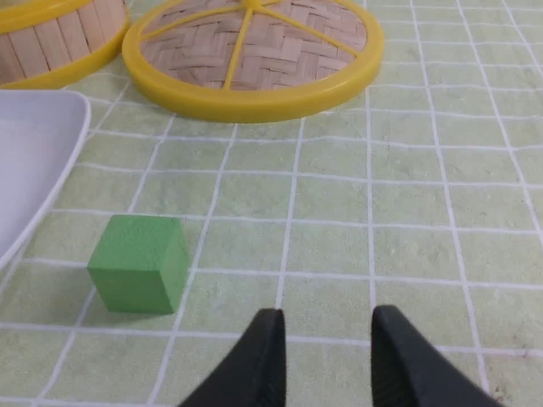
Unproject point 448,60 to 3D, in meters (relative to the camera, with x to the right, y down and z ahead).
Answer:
(0.154, -0.125, 0.441)

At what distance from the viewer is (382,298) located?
10.30 inches

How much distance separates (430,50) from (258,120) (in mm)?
185

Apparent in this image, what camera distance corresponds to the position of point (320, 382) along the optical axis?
0.23 meters

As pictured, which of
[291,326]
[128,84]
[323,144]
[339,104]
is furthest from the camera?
[128,84]

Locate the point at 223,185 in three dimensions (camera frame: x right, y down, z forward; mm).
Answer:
(-31, -11, 332)

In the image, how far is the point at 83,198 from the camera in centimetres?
33.0

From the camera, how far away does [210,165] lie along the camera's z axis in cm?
34.8

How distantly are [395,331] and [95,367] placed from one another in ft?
0.61

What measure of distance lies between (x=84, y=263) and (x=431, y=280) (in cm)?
19.0

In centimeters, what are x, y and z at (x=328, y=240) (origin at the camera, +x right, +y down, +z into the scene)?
(3.3, 2.1, 29.3)

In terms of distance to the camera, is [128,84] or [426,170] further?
[128,84]

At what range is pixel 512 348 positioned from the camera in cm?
23.6

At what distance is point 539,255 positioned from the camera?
27.7 cm

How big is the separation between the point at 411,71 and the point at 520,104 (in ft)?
0.30

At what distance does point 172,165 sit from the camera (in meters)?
0.35

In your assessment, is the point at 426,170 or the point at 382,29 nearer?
the point at 426,170

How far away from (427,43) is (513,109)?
119 mm

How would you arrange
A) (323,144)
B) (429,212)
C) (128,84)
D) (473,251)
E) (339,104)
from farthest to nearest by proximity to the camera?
(128,84) → (339,104) → (323,144) → (429,212) → (473,251)

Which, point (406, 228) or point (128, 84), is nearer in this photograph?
point (406, 228)

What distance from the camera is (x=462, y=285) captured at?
0.27 m

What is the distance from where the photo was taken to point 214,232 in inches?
11.91

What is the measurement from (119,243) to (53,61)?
0.762 ft
